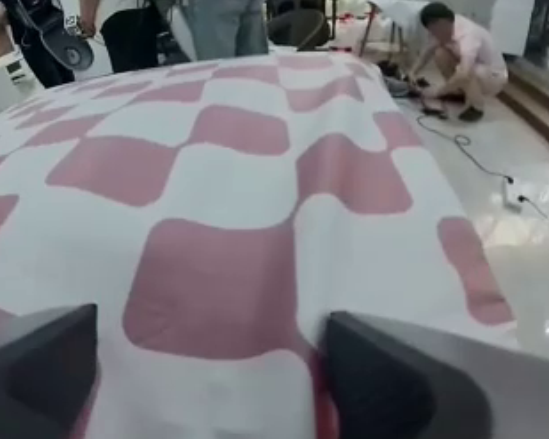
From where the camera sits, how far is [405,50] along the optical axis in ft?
7.144

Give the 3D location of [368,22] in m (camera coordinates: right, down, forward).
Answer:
(0.942, -1.723, 2.056)

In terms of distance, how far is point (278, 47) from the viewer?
5.345 feet

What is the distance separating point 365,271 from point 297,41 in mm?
1829

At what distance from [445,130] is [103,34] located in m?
2.078

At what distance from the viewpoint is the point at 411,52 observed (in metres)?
2.233

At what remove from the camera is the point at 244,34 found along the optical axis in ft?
3.220

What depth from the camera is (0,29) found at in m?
1.585

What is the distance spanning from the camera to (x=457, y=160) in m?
1.446

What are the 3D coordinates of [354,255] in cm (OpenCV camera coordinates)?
(4.2, 1.9, 14.3)

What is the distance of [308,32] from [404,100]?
961 mm

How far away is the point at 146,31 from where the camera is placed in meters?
0.984

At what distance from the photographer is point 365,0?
6.038ft

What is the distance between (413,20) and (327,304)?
2615 mm

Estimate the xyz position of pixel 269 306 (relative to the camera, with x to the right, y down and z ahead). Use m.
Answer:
(-0.002, 0.042, 0.128)

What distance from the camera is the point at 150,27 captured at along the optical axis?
989 millimetres

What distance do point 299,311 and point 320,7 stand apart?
2138mm
